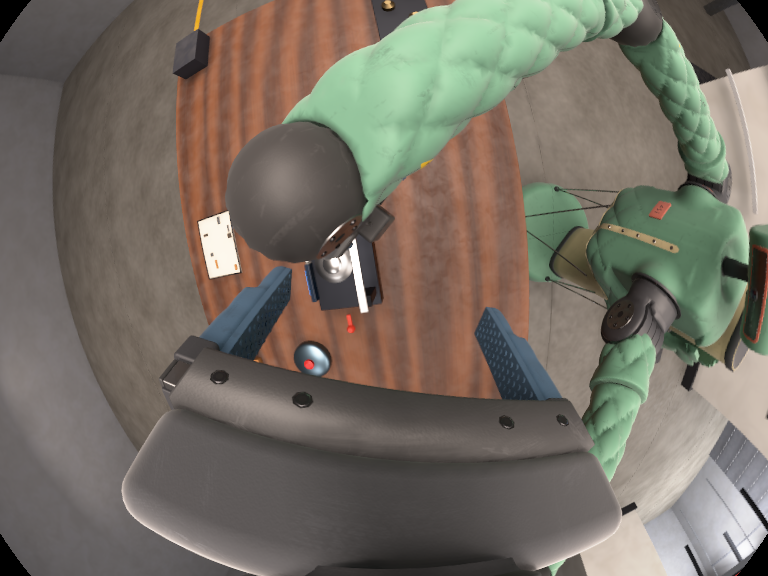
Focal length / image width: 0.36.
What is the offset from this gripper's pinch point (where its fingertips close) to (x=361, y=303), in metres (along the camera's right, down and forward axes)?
(-0.045, 0.021, 0.368)

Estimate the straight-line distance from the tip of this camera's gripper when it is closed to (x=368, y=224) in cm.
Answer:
10.2

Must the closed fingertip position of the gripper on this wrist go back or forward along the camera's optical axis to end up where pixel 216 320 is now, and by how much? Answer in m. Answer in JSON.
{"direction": "back", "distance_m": 0.063}

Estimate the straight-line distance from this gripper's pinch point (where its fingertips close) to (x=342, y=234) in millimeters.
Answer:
48

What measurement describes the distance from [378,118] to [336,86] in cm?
3.3

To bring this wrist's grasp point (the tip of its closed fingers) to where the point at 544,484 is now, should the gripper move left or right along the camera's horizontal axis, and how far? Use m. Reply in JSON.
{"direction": "right", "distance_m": 0.032}

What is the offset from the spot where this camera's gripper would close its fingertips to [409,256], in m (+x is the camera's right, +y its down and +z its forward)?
(0.057, -0.082, 0.487)

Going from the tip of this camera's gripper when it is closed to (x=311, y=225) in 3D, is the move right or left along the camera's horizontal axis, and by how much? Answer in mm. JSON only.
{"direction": "left", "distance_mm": 38}

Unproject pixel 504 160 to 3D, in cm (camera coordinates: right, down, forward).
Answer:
(28.3, -29.9, 55.5)

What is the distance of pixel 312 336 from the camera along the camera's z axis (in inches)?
28.38

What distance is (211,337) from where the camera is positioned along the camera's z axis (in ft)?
0.263

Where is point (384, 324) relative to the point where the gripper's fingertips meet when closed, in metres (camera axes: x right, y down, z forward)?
(-0.001, 0.084, 0.538)

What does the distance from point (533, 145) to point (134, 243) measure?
10.073 feet

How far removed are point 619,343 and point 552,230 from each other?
94.1cm

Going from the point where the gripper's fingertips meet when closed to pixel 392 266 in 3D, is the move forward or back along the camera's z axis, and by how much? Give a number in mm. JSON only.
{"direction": "forward", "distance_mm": 497}

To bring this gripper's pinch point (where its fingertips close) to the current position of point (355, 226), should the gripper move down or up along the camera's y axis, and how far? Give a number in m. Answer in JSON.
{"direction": "up", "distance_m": 0.047}

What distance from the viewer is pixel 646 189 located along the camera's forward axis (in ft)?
1.539

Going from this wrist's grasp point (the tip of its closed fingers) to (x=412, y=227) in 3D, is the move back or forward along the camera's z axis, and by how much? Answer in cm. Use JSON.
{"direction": "forward", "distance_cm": 46.8}

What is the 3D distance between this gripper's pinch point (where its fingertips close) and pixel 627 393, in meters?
0.495

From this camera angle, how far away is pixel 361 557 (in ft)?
0.090
